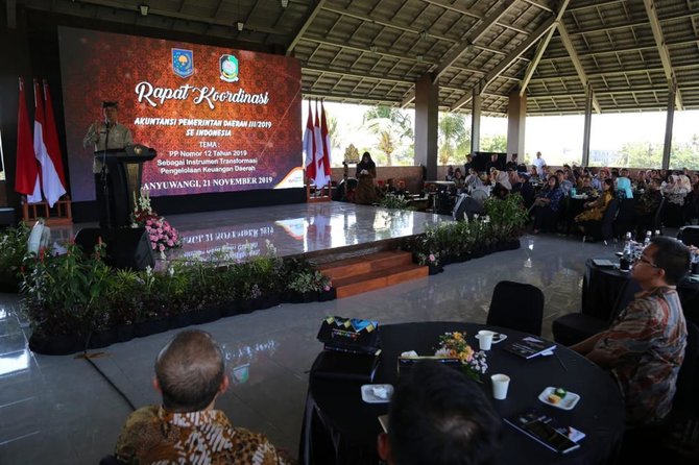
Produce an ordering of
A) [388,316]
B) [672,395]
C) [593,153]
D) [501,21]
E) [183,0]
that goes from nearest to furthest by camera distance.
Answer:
[672,395] → [388,316] → [183,0] → [501,21] → [593,153]

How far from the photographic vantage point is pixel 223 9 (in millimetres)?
9789

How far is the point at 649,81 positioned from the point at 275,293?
16.1 m

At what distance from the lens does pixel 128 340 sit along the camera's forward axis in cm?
391

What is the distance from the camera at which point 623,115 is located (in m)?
18.3

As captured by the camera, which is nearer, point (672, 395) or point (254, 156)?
point (672, 395)

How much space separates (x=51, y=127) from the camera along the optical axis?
7.60m

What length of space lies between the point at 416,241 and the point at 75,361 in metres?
4.25

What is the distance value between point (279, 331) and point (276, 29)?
856cm

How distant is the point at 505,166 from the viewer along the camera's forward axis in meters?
15.1

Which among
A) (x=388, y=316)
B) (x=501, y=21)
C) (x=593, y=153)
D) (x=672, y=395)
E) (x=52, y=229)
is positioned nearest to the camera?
(x=672, y=395)

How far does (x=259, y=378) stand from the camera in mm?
3225

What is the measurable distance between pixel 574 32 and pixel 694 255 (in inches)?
508

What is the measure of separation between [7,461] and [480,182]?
9196mm

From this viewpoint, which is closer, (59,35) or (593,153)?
(59,35)

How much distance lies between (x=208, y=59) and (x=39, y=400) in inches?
316

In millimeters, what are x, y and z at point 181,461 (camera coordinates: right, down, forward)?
(-460, 625, 1290)

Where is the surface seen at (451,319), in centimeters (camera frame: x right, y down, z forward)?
(97, 83, 451)

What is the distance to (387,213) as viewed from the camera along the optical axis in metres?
9.40

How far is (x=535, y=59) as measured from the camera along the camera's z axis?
52.2 ft

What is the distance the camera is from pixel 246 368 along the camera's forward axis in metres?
3.38

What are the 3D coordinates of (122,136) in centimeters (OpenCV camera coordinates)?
(-282, -120, 587)

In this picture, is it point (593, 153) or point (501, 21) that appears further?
point (593, 153)
